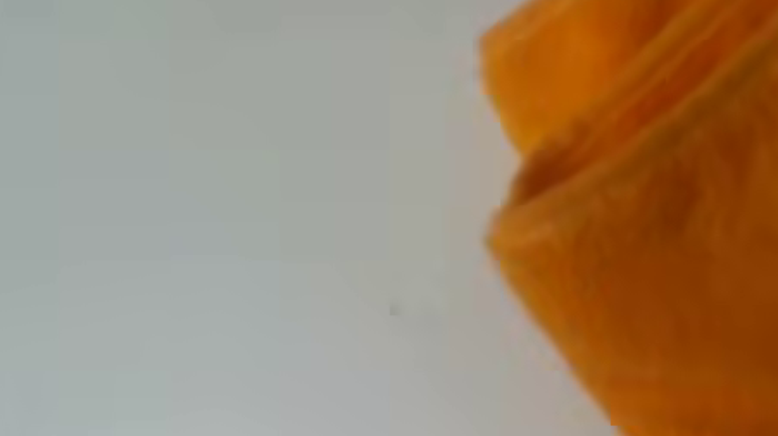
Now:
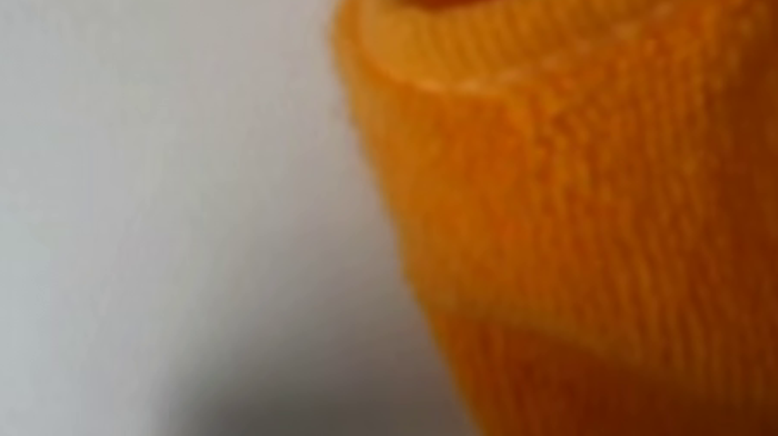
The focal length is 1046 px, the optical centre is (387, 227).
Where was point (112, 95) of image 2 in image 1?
[406, 430]
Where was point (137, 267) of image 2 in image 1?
out of view
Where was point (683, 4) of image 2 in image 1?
[680, 347]
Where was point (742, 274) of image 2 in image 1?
out of view
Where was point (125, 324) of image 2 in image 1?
out of view
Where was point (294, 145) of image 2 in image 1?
out of view
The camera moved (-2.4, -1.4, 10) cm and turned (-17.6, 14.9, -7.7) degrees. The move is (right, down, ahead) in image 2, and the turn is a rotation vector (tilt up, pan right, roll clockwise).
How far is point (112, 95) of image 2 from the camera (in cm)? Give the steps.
Match in image 1: (406, 430)
Lens distortion: small
Without the rotation = (406, 430) rotated by (17.6, -14.9, 7.7) degrees = (123, 88)
Parallax in x = 123 - 112 = 11 px
Pixels from centre = 123 - 387 = -264 px
Depth = (focal length * move right - pixels from centre * move ahead) / parallax = (1046 * (-2.4) - (-264) * 10) / 11 = (-2510.4 - (-2640)) / 11 = 129.6 / 11 = 11.8 cm
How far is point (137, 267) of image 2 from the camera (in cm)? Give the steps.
Match in image 1: out of view, so can't triangulate
Estimated depth ~ 12.9 cm
